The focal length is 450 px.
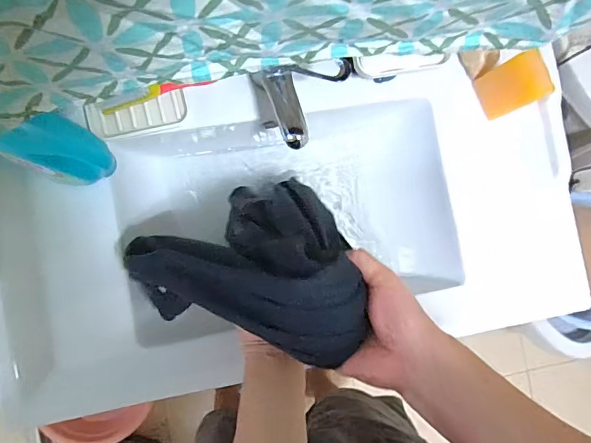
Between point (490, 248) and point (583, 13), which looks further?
point (490, 248)

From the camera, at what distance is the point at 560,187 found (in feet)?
2.25

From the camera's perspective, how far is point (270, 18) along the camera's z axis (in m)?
0.27

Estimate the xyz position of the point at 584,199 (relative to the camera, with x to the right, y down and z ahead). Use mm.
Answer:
(739, -58, 1236)

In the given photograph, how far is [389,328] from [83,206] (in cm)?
42.1

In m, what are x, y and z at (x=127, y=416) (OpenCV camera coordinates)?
(-0.466, 0.539, 1.197)

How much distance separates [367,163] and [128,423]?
3.232 ft

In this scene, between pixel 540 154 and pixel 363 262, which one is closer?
pixel 363 262

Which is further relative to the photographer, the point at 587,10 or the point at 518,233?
the point at 518,233

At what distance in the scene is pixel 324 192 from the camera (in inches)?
30.33

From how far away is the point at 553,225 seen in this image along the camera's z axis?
2.307 ft

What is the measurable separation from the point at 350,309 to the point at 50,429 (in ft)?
3.70

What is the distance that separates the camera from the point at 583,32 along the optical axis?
86.1cm

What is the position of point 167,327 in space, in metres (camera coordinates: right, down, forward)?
(-0.174, 0.143, 0.592)

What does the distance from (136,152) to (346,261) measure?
0.40 meters

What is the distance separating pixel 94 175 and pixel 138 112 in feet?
0.40

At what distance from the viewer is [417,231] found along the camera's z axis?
723mm

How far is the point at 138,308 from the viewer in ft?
1.90

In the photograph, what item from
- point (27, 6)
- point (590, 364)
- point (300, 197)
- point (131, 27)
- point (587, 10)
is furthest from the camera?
point (590, 364)

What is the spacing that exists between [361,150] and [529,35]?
41.0 centimetres

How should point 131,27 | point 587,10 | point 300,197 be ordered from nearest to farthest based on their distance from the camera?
point 131,27 < point 587,10 < point 300,197

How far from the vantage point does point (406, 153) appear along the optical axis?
71.7 cm

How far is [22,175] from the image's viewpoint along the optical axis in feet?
1.76
